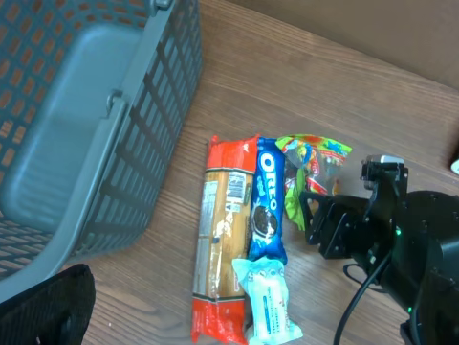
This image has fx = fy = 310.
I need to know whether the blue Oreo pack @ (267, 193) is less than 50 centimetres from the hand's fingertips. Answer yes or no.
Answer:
Yes
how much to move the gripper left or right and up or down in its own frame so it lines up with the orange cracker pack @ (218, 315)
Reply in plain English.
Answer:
To line the gripper up with the orange cracker pack @ (218, 315) in its own frame, it should move 4.4 centimetres left and 27.2 centimetres down.
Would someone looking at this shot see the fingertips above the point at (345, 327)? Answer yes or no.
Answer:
Yes.
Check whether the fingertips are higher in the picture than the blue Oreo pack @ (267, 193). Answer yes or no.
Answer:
No.
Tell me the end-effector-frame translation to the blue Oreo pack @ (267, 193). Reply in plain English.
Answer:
In the end effector's frame, the offset from the fingertips to the blue Oreo pack @ (267, 193) is 2.2 centimetres right, 15.8 centimetres down and 33.2 centimetres forward.
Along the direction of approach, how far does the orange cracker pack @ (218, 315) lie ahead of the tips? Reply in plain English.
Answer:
Looks like 21.0 centimetres.
